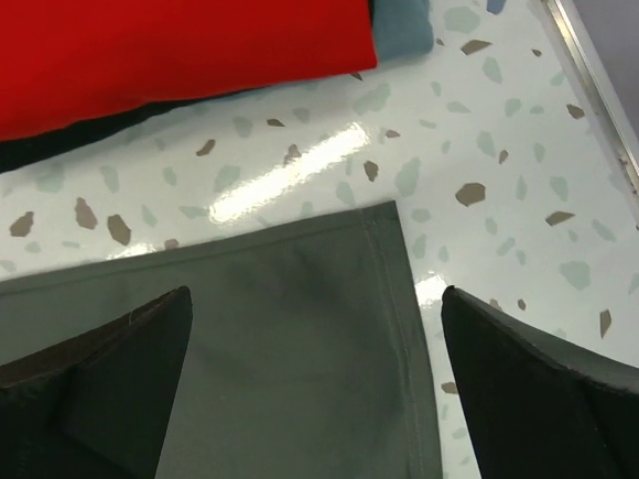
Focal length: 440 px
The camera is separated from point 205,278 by 27.4cm.
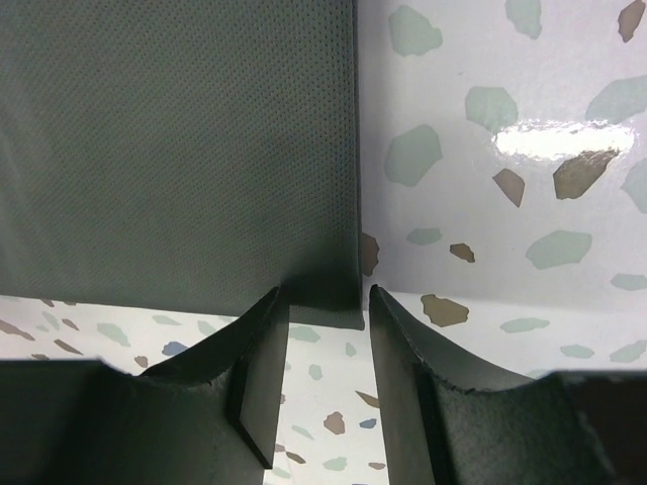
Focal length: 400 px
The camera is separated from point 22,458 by 2.9cm.
